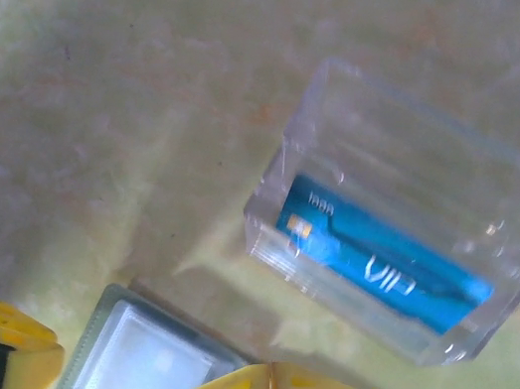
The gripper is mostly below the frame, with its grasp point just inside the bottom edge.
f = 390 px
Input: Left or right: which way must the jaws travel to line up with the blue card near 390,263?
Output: Right
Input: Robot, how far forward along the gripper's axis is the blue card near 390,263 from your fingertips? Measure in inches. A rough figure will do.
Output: 3 in
